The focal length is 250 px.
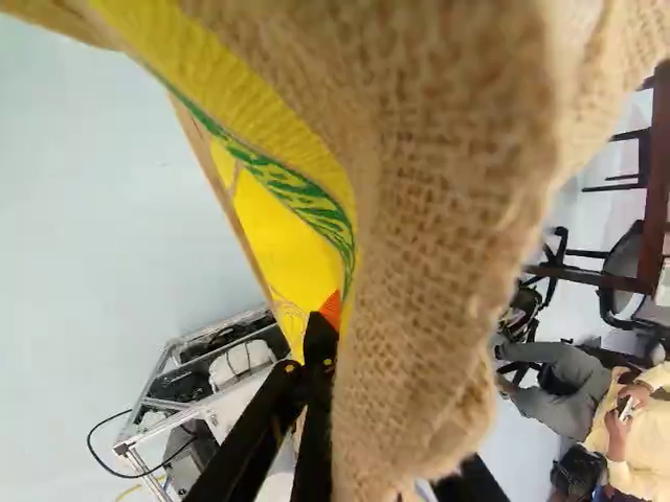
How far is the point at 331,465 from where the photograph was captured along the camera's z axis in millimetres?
85

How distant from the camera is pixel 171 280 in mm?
954

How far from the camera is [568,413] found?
1260 millimetres

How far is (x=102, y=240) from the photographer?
0.848m

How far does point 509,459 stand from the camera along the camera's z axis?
7.115 feet

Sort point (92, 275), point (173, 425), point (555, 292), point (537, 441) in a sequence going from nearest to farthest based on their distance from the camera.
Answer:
point (173, 425), point (92, 275), point (555, 292), point (537, 441)

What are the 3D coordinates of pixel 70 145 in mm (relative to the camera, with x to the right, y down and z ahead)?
(-886, -372, 775)

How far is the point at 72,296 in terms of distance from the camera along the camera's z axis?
0.837 m

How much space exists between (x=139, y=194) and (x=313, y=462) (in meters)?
1.107

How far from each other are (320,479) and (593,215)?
9.754 feet

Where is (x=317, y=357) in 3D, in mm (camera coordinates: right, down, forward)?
(-14, 49, 127)

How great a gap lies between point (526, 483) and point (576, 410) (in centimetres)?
182.6

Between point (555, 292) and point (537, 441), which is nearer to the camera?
point (555, 292)

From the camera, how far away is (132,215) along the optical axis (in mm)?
874

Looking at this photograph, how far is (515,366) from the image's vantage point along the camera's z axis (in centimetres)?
169.1

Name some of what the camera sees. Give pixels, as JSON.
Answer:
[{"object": "bag", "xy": [440, 209]}]

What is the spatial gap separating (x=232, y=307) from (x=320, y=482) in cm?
109.4

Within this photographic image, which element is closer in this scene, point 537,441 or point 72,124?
point 72,124
